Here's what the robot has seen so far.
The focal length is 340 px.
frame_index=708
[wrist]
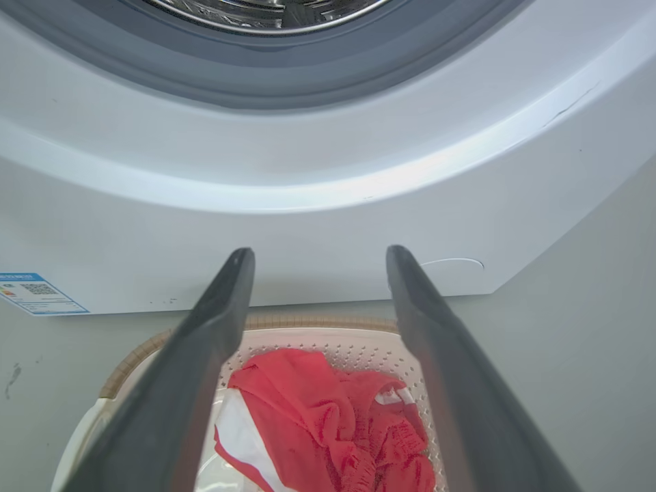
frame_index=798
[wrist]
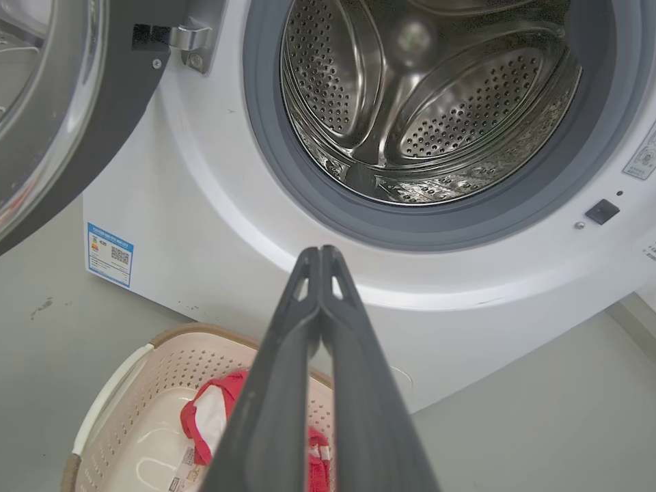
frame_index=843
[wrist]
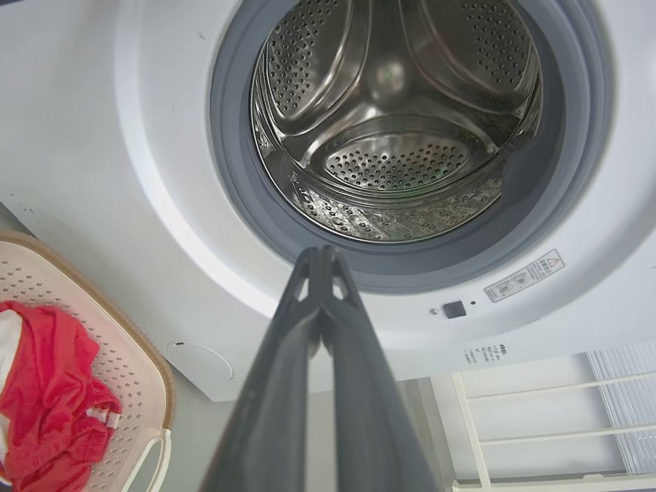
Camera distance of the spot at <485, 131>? 65.2 cm
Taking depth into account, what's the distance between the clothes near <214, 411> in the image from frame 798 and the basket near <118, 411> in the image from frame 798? 10.4 cm
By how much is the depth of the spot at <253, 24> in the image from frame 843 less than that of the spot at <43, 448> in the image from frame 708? 10.1 cm
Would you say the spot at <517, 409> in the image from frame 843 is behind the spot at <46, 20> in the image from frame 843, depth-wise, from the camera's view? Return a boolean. true
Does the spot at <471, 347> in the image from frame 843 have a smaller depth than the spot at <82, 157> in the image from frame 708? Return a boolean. false
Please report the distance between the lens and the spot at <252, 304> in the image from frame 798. 49.0 cm
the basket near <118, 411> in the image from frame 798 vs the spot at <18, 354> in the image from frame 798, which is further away the spot at <18, 354> in the image from frame 798
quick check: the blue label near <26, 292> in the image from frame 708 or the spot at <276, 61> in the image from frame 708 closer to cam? the spot at <276, 61> in the image from frame 708
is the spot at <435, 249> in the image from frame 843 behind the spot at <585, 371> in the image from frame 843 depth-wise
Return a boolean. false
